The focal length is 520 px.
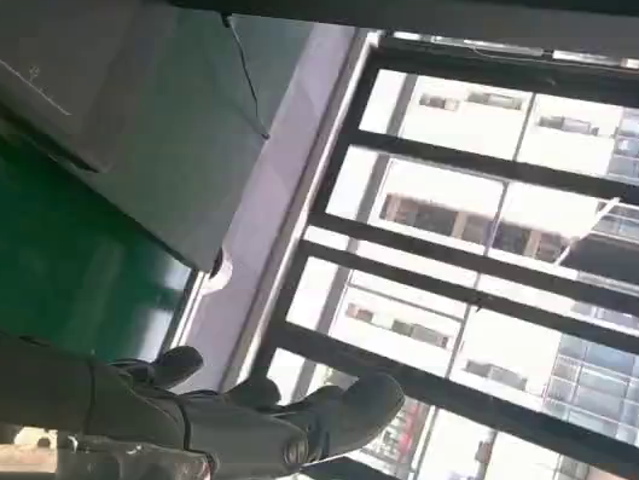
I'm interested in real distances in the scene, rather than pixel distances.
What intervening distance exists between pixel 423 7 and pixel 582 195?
2.87 metres

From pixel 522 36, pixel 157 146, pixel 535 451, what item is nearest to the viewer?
pixel 522 36

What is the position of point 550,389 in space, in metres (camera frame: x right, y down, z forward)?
(1.099, 0.722, 2.618)

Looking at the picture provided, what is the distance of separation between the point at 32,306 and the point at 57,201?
9.4 centimetres

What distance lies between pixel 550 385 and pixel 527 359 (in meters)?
0.15

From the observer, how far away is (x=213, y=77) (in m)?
0.55

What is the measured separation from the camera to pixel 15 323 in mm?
410

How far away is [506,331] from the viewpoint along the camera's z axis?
2763 millimetres

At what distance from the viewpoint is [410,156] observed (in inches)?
125.96

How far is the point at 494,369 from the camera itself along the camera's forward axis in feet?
8.92

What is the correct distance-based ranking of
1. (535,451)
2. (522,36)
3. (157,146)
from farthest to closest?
(535,451) > (157,146) > (522,36)

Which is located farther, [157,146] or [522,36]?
[157,146]

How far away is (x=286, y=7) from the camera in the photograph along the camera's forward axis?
372mm

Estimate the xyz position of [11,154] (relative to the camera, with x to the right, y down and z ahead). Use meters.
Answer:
(-0.227, -0.064, 0.363)

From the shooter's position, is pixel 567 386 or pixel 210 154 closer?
pixel 210 154

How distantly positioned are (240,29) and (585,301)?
2.59m

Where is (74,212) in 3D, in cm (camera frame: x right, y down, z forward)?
(-21.8, -2.5, 44.4)

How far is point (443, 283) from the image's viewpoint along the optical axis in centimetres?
291.7

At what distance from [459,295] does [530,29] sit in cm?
265.7

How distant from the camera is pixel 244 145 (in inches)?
26.60

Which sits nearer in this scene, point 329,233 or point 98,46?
point 98,46

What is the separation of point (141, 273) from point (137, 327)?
0.226 ft

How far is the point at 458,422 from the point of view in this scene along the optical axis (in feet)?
8.70
